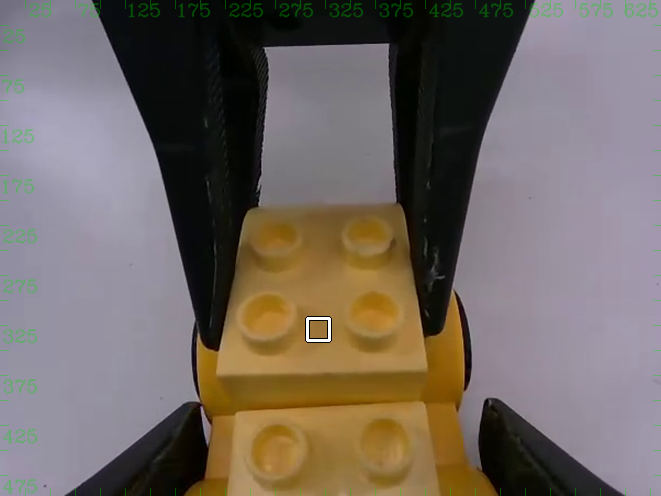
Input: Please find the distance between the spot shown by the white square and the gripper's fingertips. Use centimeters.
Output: roughly 3.4 cm
